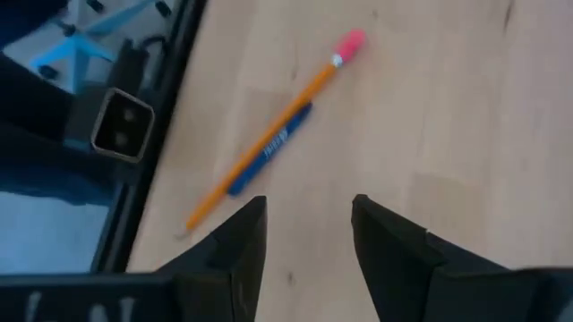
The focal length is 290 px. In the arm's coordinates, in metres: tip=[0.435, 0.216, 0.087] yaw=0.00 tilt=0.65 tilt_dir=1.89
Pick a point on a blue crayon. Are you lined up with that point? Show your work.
Blue crayon: pixel (261, 160)
Going straight down, the gripper lands at: (333, 220)
Offset right in the picture ≈ -0.050 m
Offset up in the picture ≈ 0.043 m
Picture right, in the arm's axes = (cos(yaw), sin(yaw)) = (cos(0.00), sin(0.00)) = (1.000, 0.000)
Picture up, in the arm's axes = (-sin(yaw), cos(yaw)) = (0.000, 1.000)
Move = offset right · picture right + offset up · picture up = -0.050 · (1.000, 0.000) + 0.043 · (0.000, 1.000) = (-0.050, 0.043) m
Goal = tip + move = (0.435, 0.216) + (-0.050, 0.043) = (0.385, 0.259) m
Length of the move = √((-0.050)² + 0.043²) = 0.066 m
Lined up (within 0.02 m)? 0.066 ≥ 0.02, so no
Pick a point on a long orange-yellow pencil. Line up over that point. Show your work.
Long orange-yellow pencil: pixel (353, 40)
Going straight down, the gripper lands at: (333, 220)
Offset right in the picture ≈ 0.020 m
Offset up in the picture ≈ 0.129 m
Picture right, in the arm's axes = (cos(yaw), sin(yaw)) = (cos(0.00), sin(0.00)) = (1.000, 0.000)
Picture up, in the arm's axes = (-sin(yaw), cos(yaw)) = (0.000, 1.000)
Move = offset right · picture right + offset up · picture up = 0.020 · (1.000, 0.000) + 0.129 · (0.000, 1.000) = (0.020, 0.129) m
Goal = tip + move = (0.435, 0.216) + (0.020, 0.129) = (0.455, 0.345) m
Length of the move = √(0.020² + 0.129²) = 0.131 m
Lined up to begin with (within 0.02 m)? 0.131 ≥ 0.02, so no
